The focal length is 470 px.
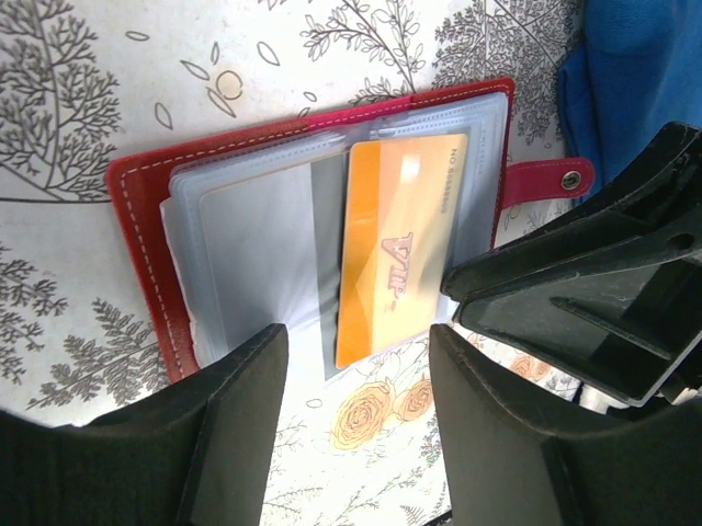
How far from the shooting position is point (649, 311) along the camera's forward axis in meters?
0.175

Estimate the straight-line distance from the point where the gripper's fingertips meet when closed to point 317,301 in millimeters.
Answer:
21

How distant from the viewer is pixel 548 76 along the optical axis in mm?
213

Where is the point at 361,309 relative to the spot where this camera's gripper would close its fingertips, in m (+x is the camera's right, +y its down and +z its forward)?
(0.002, -0.003, 0.027)

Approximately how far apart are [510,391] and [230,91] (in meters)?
0.102

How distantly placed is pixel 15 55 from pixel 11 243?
4.1 cm

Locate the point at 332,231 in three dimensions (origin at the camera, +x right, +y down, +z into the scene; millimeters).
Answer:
(-6, -10, 154)

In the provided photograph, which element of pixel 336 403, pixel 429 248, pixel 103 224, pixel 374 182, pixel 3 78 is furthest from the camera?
pixel 336 403

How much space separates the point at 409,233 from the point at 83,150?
0.349ft

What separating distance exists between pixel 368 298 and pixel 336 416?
6.7 centimetres

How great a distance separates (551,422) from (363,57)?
0.400ft

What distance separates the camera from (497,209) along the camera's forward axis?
219mm

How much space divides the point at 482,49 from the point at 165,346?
0.155 m

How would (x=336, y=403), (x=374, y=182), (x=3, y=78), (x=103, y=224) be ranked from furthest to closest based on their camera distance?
(x=336, y=403), (x=374, y=182), (x=103, y=224), (x=3, y=78)

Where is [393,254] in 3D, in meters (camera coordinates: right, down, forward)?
(0.016, -0.003, 0.174)

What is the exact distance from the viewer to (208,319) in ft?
0.459

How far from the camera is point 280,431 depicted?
0.191m

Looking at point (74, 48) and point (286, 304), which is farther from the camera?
point (286, 304)

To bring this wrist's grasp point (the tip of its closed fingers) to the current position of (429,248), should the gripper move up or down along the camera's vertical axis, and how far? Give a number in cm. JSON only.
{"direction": "up", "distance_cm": 2.6}

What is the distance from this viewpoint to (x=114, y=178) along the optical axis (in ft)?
0.381

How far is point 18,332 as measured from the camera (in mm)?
117

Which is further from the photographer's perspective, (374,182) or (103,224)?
(374,182)

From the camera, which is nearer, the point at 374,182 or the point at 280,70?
the point at 280,70

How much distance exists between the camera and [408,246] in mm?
177

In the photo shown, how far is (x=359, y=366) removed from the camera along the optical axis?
0.207m

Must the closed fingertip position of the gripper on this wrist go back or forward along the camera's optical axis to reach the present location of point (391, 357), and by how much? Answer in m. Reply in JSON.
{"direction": "forward", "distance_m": 0.071}

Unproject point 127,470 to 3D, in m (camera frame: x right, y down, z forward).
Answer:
(-0.023, 0.022, 0.050)
